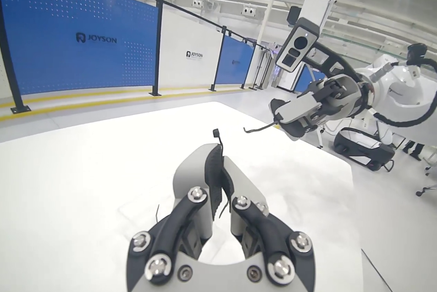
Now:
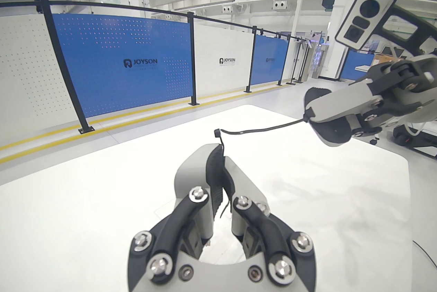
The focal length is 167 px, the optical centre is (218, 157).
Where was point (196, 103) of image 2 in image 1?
[157, 94]
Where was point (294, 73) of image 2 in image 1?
[256, 80]
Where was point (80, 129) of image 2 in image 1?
[13, 108]
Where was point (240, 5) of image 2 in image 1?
[211, 2]
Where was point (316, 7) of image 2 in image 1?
[281, 21]
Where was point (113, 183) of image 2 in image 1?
[58, 173]
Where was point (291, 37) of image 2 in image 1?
[256, 44]
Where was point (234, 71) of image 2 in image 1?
[201, 67]
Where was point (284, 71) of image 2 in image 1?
[248, 76]
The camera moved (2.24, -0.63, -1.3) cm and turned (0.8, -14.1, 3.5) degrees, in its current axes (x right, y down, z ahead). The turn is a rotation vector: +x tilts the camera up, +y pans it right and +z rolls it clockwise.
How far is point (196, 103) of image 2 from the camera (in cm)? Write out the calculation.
In image 1: (157, 94)
Lens distortion: small
With the camera's turn undone = (157, 94) rotated by (-0.8, 14.1, -3.5) degrees = (197, 103)
Shift in x = 197 - 196 = 1 px, too small to triangulate
Depth by eye ~ 244.4 cm
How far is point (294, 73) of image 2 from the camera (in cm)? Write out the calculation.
In image 1: (256, 80)
Lens distortion: small
With the camera's turn undone = (256, 80) rotated by (-0.8, 14.1, -3.5) degrees = (297, 72)
Shift in x = 297 - 294 = 3 px, too small to triangulate
Depth by eye ~ 409.1 cm
